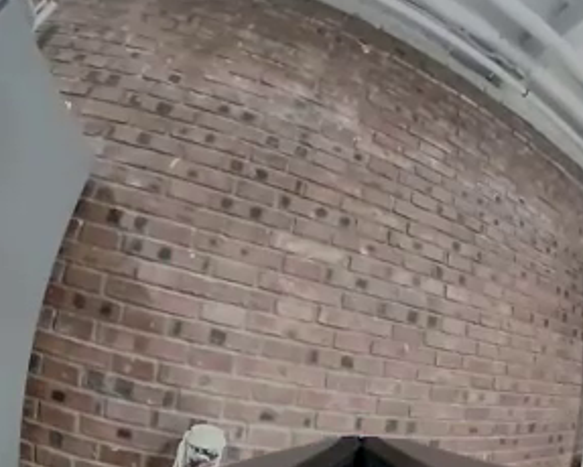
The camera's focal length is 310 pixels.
**How far is the spot at 500,157 from where the picture was taken?
(A) 54.5cm
(B) 117.0cm**
B

**Which of the spot at 561,137 or the spot at 488,457 is the shorter distance from the camera?
(A) the spot at 561,137
(B) the spot at 488,457**
B

**Please report the distance between the lens and the spot at 466,352.
(A) 177.9cm
(B) 85.8cm**
B

**how far away is the spot at 297,409 from the camera in this shot
(A) 50.0cm
(B) 71.2cm**
B

